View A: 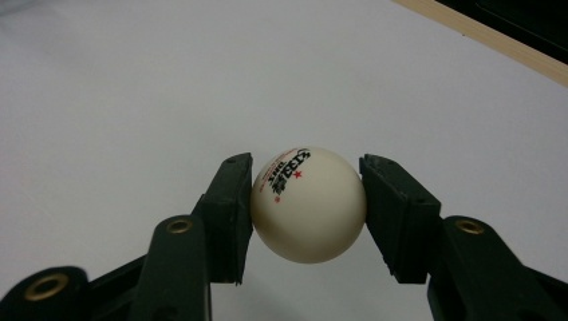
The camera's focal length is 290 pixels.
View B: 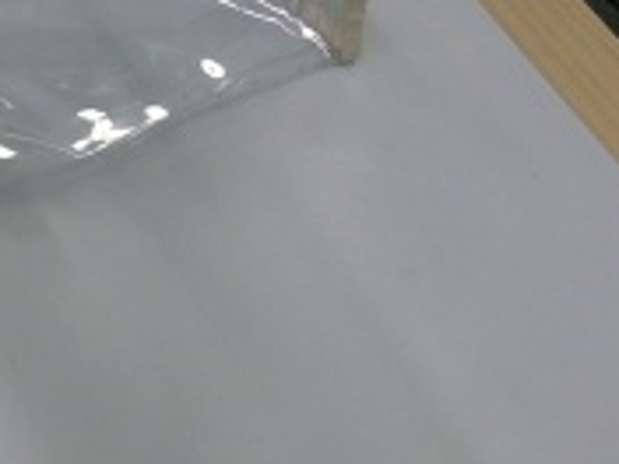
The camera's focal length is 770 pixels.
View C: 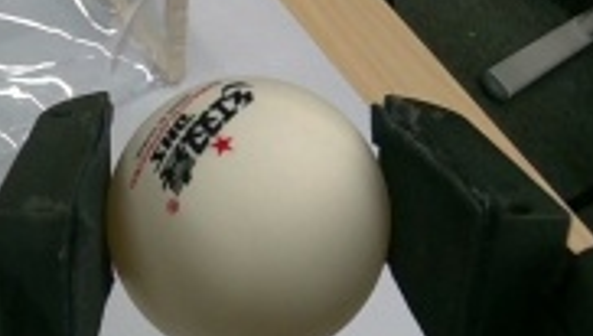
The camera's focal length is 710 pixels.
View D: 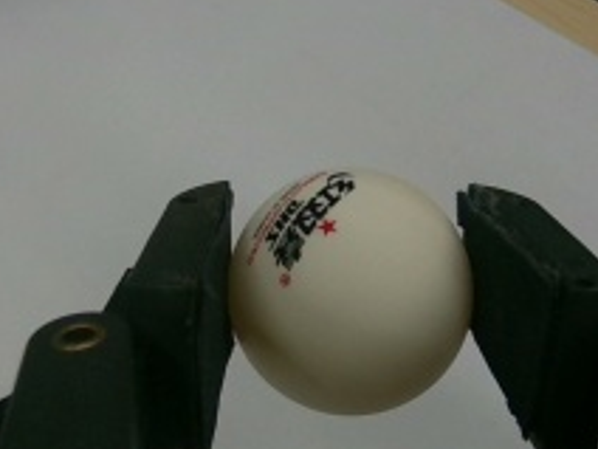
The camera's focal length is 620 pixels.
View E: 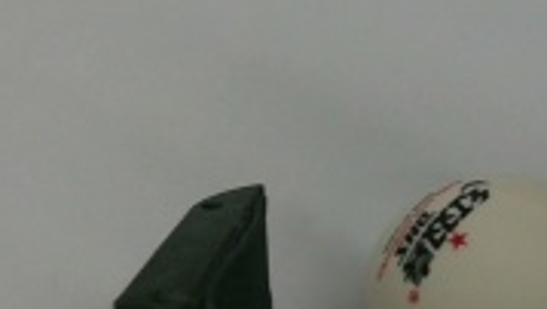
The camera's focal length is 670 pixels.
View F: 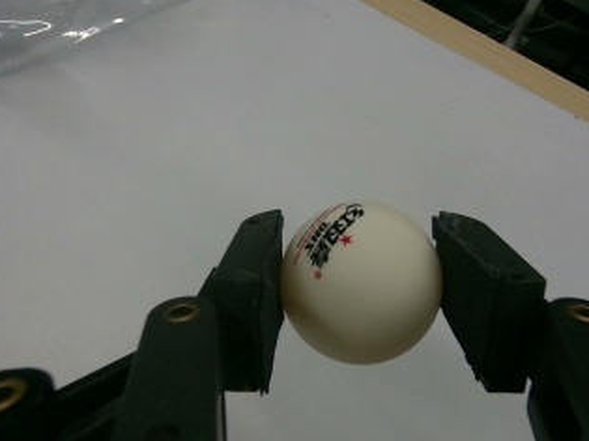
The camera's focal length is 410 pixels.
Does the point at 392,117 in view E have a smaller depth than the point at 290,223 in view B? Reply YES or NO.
YES
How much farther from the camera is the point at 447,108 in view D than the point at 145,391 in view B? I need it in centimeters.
5.3
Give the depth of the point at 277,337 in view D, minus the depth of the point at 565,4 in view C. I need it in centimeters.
-160.9
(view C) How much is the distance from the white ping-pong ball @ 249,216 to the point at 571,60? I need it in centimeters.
164.5
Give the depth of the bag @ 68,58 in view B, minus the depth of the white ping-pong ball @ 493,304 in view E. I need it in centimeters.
23.7
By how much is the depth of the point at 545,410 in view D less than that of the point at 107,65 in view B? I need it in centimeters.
24.6
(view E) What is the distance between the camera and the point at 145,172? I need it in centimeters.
14.1
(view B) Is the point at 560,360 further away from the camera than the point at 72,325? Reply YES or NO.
YES
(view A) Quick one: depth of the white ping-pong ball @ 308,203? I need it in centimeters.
8.4
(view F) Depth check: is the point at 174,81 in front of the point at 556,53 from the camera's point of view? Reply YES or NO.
YES
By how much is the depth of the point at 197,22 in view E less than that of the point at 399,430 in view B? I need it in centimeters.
13.0
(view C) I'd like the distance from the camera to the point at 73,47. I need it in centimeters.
35.4
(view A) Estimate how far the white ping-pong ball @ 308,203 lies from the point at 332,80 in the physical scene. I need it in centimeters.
19.7
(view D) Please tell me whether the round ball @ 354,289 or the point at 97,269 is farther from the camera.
point at 97,269
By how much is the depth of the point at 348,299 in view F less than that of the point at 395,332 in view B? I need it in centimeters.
22.5
